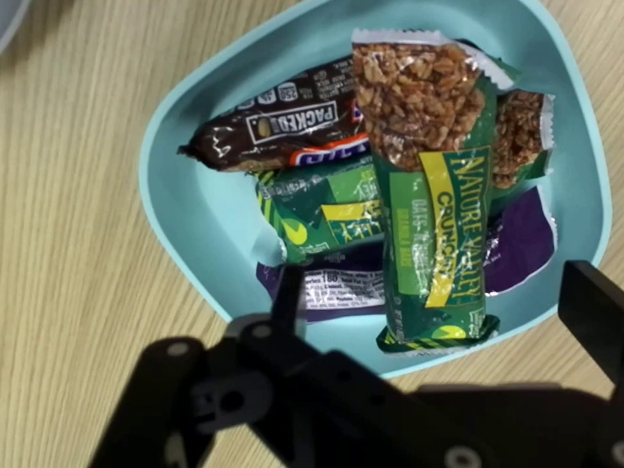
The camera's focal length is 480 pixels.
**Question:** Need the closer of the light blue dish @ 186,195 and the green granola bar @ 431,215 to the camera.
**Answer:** green granola bar

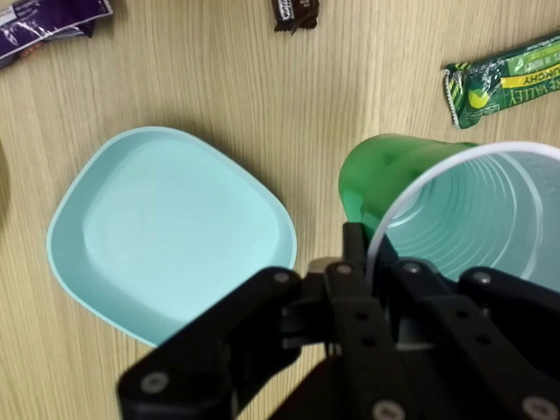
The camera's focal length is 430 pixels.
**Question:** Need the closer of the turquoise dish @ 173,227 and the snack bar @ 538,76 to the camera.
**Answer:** snack bar

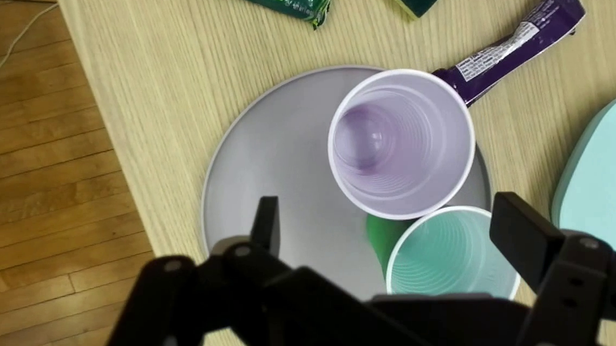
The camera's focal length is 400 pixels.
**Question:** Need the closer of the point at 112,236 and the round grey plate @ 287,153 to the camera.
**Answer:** round grey plate @ 287,153

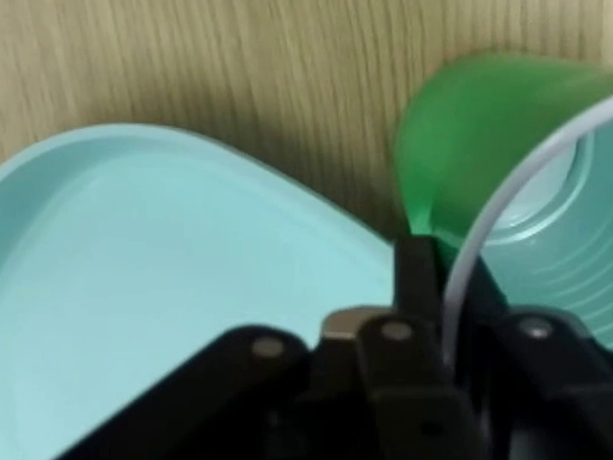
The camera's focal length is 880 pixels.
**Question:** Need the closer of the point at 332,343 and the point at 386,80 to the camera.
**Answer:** point at 332,343

